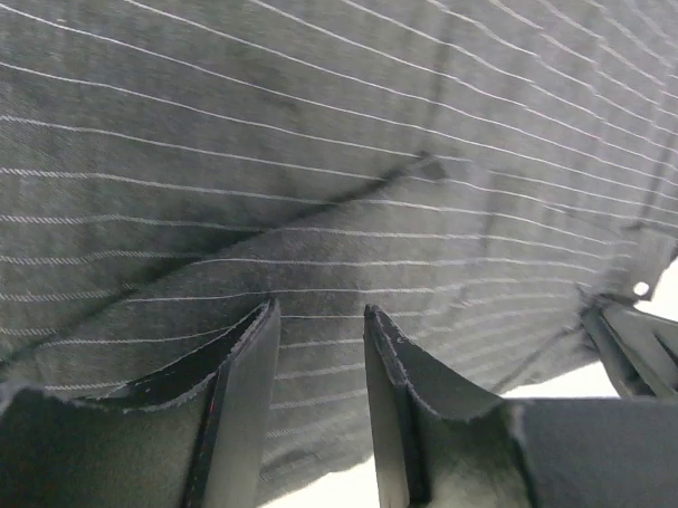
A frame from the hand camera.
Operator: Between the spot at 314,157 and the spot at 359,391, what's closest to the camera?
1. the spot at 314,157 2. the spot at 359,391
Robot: 1
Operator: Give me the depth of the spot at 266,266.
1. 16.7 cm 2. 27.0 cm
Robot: 1
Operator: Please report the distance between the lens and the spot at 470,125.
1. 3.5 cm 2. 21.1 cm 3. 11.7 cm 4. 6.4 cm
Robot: 2
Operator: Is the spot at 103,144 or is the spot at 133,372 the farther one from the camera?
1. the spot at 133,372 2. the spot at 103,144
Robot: 1
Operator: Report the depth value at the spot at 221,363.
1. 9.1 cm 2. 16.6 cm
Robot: 1
